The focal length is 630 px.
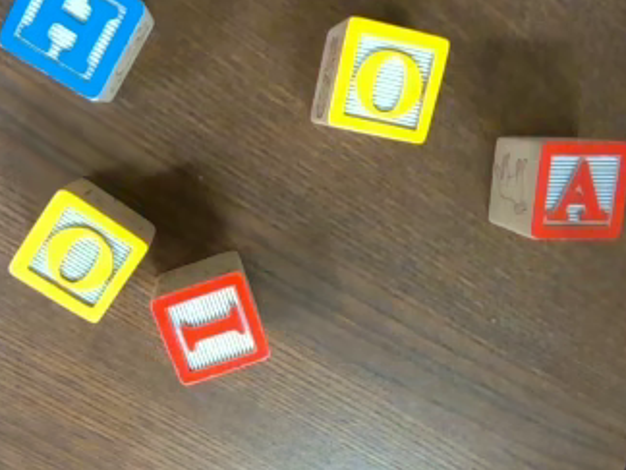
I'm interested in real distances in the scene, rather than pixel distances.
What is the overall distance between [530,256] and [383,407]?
77 mm

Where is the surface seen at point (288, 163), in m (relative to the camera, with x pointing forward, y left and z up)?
(0.213, 0.008, 0.024)

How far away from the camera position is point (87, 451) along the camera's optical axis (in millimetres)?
221

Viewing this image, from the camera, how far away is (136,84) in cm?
20.1

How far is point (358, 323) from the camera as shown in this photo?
0.228m

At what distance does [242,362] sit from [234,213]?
5.1cm

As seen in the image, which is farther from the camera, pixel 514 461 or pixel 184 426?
pixel 514 461

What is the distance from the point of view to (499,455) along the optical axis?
0.248 meters

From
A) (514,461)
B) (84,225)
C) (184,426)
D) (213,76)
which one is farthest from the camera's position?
(514,461)

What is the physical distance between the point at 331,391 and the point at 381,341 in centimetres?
2.6

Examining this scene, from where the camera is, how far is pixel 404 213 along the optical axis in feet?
0.732

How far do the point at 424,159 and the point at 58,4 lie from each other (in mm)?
124

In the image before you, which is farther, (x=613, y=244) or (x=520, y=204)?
(x=613, y=244)

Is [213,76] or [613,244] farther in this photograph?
[613,244]

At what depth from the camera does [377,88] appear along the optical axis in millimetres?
183

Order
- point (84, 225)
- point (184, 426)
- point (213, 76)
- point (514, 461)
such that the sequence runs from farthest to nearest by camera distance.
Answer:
point (514, 461) > point (184, 426) > point (213, 76) > point (84, 225)

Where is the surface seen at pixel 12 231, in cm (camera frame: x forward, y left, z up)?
(20.2, 10.0, 0.1)

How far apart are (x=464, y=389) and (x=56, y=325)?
0.152 meters

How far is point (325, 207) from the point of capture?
0.218 metres

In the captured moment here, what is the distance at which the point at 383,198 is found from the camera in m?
0.221

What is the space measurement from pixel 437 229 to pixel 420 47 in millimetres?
68

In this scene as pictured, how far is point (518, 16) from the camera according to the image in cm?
21.6

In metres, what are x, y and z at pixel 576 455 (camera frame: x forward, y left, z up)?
(0.254, -0.106, -0.089)
